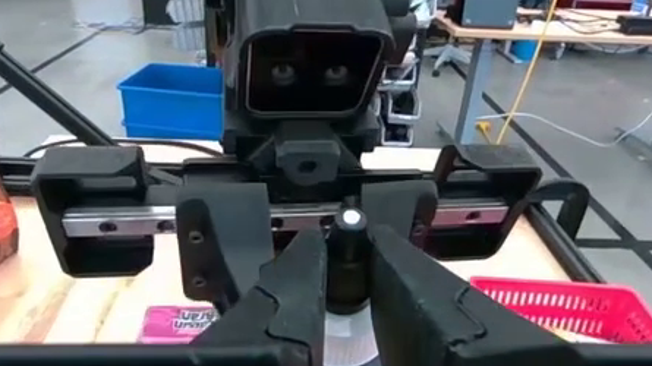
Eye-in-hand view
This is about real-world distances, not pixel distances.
[INFO] Distance (the spot at pixel (x=37, y=132), the spot at pixel (x=328, y=145)): 2745 mm
[INFO] the spot at pixel (x=550, y=233) range from camera: 597 mm
[INFO] the spot at pixel (x=186, y=281) distance from lens: 170 mm
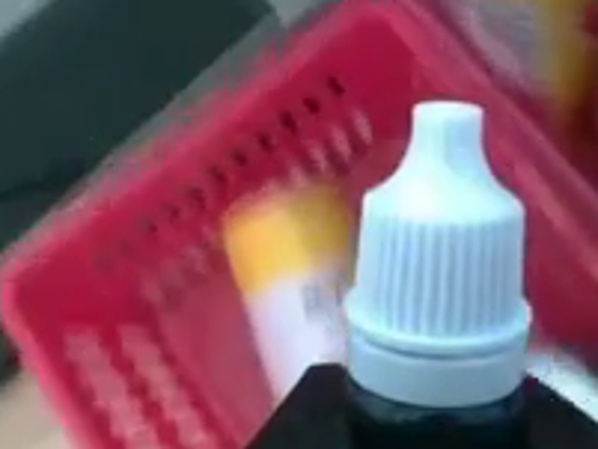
[INFO] Distance (the spot at pixel (x=498, y=123), the spot at pixel (x=438, y=60)): 18 mm
[INFO] the spot at pixel (x=578, y=138) range from camera: 201 mm
[INFO] the spot at pixel (x=16, y=84) distance from lens: 681 mm
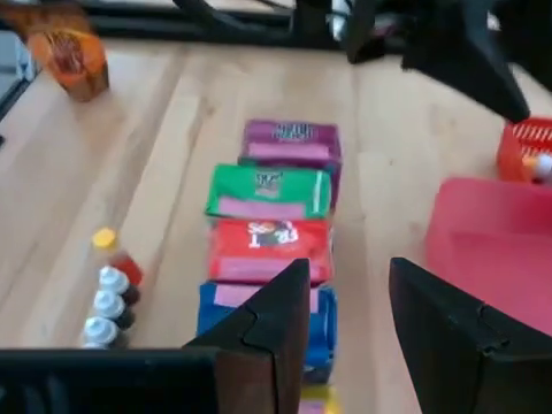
[INFO] Distance (the spot at pixel (x=224, y=260), the spot at pixel (x=10, y=193)): 304 mm
[INFO] the spot at pixel (x=45, y=60) range from camera: 447 mm
[INFO] the spot at pixel (x=427, y=109) distance from lens: 472 mm
